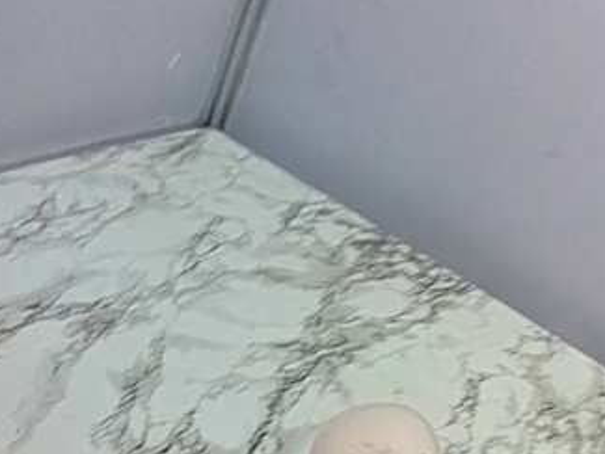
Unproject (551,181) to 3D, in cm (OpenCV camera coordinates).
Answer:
(29.1, -5.7, 69.7)

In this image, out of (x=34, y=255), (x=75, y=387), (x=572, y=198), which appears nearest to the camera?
(x=75, y=387)

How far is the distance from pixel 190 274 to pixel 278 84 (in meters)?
0.400

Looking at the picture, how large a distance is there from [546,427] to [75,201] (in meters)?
0.500

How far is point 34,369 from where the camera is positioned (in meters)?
0.404

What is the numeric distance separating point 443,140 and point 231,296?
14.02 inches

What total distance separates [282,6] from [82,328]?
55.6 centimetres

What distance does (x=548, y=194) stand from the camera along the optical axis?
702mm

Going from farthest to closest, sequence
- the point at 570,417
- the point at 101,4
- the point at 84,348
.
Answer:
the point at 101,4
the point at 570,417
the point at 84,348

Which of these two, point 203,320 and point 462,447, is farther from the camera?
point 203,320

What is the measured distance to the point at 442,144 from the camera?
29.96 inches

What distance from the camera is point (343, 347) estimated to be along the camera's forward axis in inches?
21.27

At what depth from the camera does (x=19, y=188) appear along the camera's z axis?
58.8 centimetres

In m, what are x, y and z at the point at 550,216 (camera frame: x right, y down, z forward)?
(0.293, -0.015, 0.707)

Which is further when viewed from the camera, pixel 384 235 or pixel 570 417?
pixel 384 235

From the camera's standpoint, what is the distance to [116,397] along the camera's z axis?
410 mm

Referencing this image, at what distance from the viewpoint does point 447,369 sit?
0.560 m

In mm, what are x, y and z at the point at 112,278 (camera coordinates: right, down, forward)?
(-162, 41, 519)

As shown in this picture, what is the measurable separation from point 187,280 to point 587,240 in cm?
45.9

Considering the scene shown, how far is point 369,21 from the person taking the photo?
0.776 metres

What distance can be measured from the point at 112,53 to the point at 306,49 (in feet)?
0.876

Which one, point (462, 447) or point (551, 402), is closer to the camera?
point (462, 447)

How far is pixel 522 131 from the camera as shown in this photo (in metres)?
0.702
